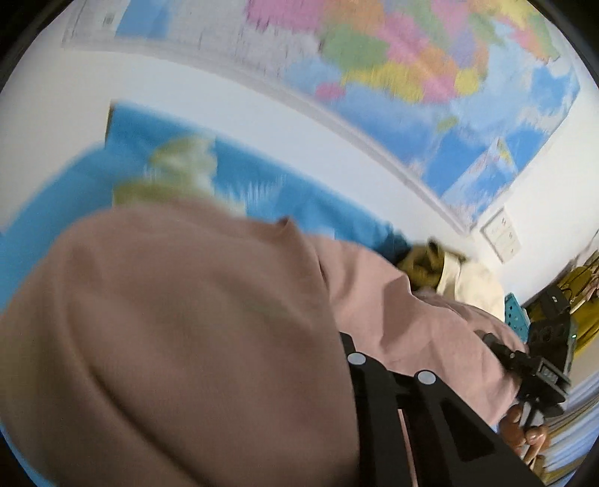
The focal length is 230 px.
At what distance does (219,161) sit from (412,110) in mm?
291

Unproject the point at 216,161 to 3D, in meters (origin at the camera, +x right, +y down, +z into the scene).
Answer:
(-0.119, -0.142, 0.298)

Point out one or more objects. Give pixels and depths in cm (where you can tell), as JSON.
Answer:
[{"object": "coloured map", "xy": [412, 67]}, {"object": "large dusty-pink garment", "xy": [180, 330]}, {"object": "blue flowered pillow", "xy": [180, 172], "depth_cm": 28.9}]

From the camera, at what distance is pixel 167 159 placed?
278 millimetres

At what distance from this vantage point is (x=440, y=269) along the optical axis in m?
0.325

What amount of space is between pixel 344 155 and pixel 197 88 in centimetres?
23.4

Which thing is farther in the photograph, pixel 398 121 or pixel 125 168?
pixel 398 121

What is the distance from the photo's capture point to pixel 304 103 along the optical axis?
0.258m

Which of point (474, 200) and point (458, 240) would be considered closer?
point (474, 200)

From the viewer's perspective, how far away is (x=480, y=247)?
47.4cm

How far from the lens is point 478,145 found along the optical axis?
28.0 centimetres

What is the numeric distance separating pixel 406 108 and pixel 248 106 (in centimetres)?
22.0

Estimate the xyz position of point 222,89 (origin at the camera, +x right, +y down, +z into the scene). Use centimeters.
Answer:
(-10.1, -22.5, 23.3)

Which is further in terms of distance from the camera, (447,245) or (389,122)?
(447,245)

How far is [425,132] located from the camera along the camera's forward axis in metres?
0.279

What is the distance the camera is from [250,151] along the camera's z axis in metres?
0.304

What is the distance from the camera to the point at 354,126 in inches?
11.11

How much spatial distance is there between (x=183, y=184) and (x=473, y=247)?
0.638 metres
